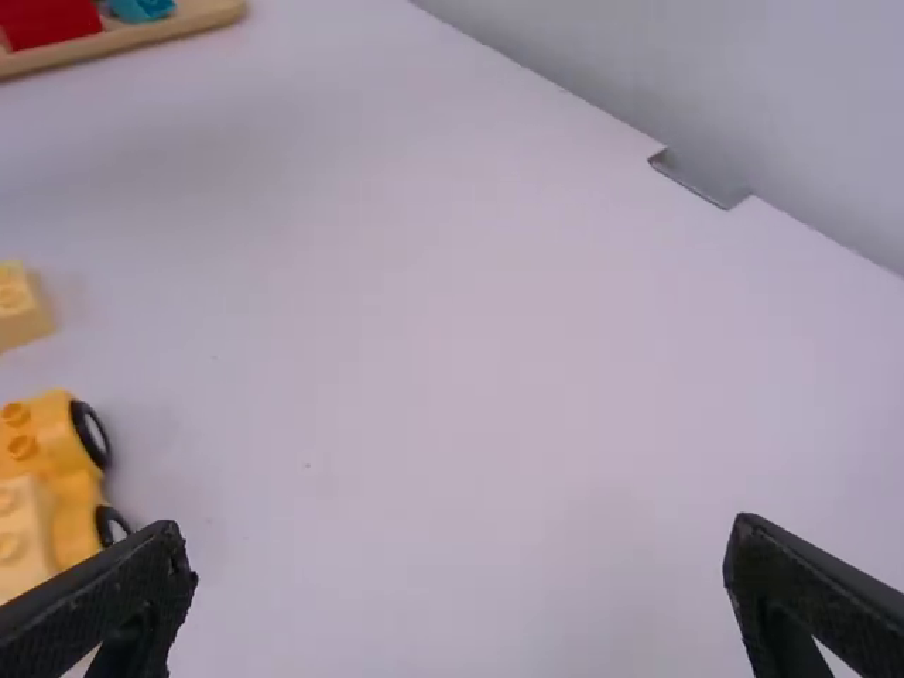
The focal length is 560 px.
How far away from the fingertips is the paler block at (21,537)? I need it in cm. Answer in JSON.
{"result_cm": 14.6}
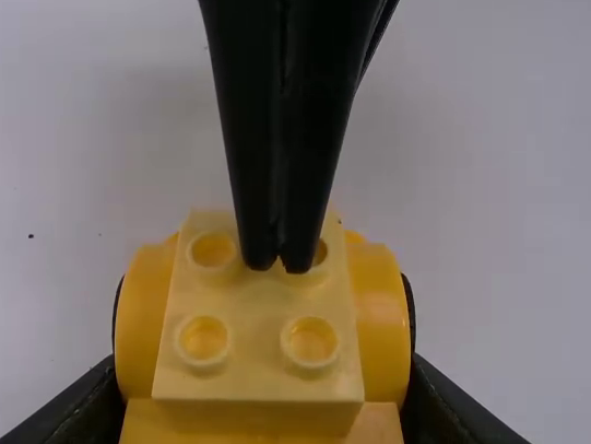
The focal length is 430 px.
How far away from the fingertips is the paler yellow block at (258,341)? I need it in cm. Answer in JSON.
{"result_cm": 3.6}
